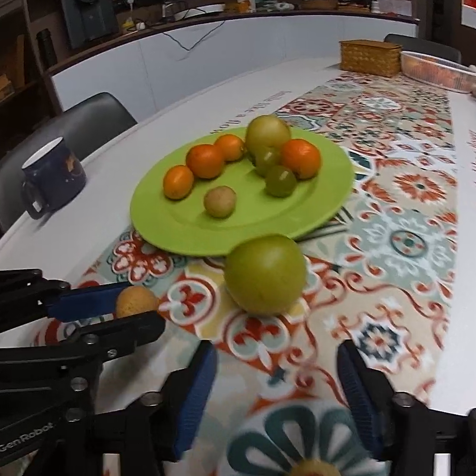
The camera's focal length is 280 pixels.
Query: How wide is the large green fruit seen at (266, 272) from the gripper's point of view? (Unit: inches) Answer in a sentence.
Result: The estimated width of the large green fruit seen at (266, 272) is 1.8 inches.
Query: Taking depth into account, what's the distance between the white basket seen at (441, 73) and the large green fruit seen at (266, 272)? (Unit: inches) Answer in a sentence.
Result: From the white basket seen at (441, 73) to the large green fruit seen at (266, 272) it is 32.0 inches.
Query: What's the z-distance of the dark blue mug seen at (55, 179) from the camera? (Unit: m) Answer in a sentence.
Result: Seen from the camera, the dark blue mug seen at (55, 179) lies at a depth of 0.274 metres.
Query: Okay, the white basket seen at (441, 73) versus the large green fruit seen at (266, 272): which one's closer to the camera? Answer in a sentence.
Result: Of the large green fruit seen at (266, 272) and the white basket seen at (441, 73), the one nearer the lens is the large green fruit.
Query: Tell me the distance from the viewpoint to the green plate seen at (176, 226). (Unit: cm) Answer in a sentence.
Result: The green plate seen at (176, 226) is at a depth of 22.2 centimetres.
